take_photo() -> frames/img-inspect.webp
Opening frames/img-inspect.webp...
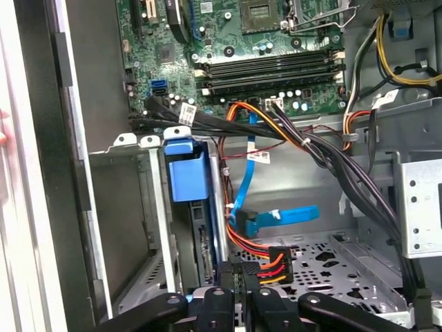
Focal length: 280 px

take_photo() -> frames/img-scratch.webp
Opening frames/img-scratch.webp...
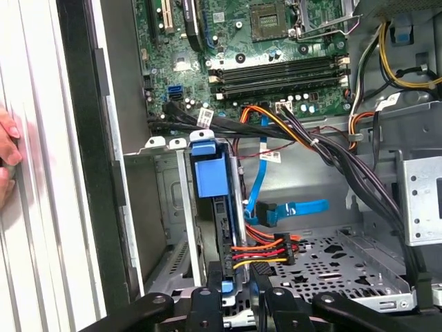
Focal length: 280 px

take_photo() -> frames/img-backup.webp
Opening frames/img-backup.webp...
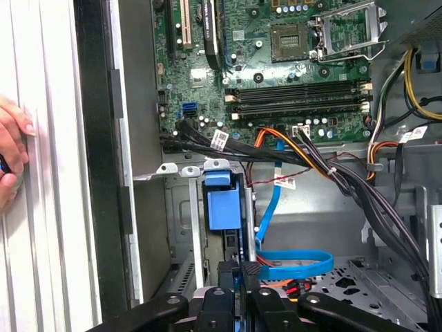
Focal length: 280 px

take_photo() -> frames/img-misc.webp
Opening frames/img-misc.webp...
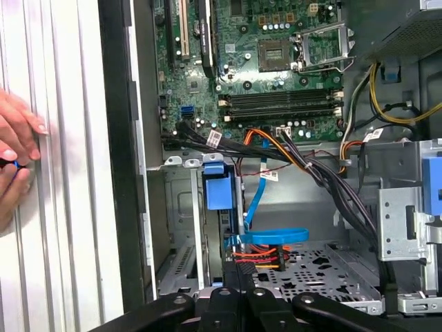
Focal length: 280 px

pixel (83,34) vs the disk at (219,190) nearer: the disk at (219,190)
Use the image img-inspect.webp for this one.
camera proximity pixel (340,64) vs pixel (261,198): pixel (340,64)
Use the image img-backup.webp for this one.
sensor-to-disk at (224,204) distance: 0.19 m
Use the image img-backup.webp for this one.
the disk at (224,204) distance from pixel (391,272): 0.23 m
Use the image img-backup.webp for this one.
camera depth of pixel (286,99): 0.31 m
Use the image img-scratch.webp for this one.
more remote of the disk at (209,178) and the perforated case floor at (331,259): the perforated case floor
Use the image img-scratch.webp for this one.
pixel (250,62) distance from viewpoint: 0.33 m
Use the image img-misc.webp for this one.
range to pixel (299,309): 0.11 m
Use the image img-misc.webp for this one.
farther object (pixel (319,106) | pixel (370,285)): pixel (319,106)
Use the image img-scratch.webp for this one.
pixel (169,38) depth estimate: 0.33 m
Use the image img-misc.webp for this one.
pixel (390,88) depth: 0.37 m
